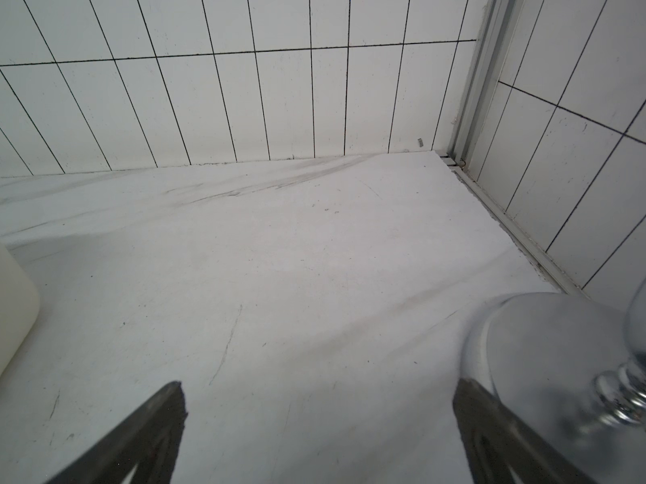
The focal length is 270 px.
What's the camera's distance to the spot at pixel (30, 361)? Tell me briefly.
From the lens, the spot at pixel (30, 361) is about 0.195 m away.
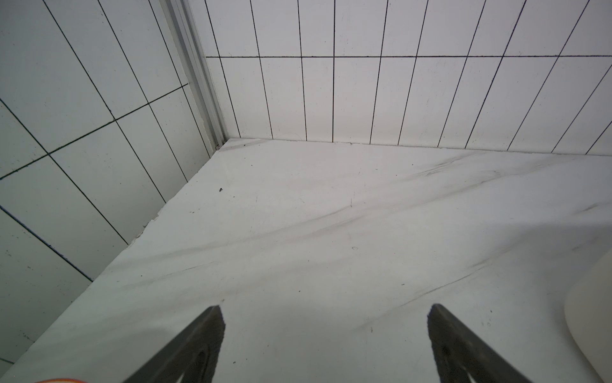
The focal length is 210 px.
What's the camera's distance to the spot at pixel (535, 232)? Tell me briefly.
From the lens, the spot at pixel (535, 232) is about 0.243 m away.
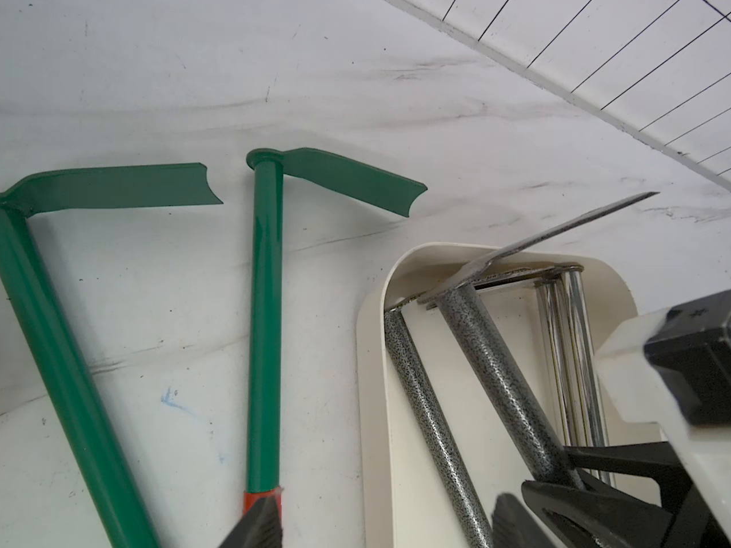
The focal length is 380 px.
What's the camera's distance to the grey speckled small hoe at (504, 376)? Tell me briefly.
From the lens, the grey speckled small hoe at (504, 376) is about 0.203 m away.
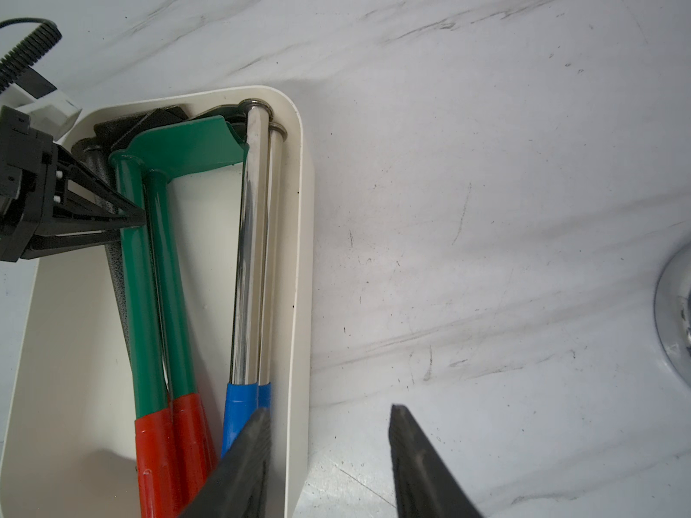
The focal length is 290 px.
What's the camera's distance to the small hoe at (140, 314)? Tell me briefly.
From the lens, the small hoe at (140, 314) is about 0.254 m away.
